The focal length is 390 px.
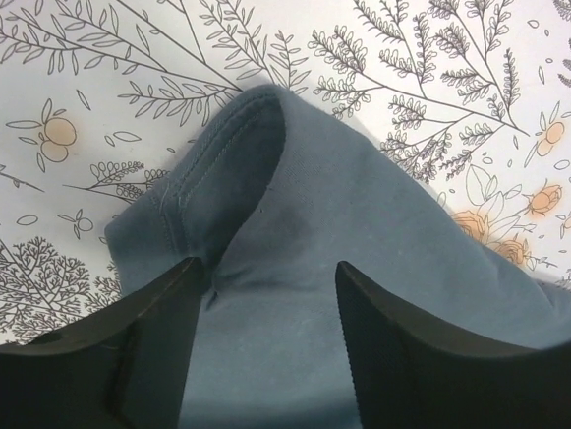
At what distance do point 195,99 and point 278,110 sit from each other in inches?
1.21

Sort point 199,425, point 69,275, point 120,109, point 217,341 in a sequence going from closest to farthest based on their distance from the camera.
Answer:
point 120,109 < point 69,275 < point 217,341 < point 199,425

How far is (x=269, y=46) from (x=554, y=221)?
0.190 meters

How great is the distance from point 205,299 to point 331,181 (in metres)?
0.074

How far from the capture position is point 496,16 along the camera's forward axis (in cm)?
15.9

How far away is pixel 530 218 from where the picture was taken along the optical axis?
21.6 cm

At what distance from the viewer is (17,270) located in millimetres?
147

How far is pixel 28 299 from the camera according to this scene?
6.04 inches

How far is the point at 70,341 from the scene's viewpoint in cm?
6.9

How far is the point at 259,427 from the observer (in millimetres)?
213

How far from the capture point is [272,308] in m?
0.180

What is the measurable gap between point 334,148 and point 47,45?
0.101m

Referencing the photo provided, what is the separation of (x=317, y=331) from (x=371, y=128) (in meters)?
0.103

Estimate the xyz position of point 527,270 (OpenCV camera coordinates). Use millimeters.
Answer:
(145, 33, 234)

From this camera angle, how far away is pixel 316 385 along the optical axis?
21.4 centimetres

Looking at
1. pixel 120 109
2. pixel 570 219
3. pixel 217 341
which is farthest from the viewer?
pixel 570 219

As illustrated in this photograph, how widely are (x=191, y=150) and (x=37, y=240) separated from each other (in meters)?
0.070

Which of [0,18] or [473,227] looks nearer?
[0,18]

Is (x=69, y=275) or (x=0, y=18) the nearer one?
(x=0, y=18)

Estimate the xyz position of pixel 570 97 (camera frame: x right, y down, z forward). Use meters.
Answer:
(0.135, -0.055, 0.187)

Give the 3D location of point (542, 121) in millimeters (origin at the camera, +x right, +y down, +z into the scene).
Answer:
(123, -44, 189)

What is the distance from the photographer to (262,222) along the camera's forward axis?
0.149 meters

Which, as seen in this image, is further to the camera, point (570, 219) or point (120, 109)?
point (570, 219)
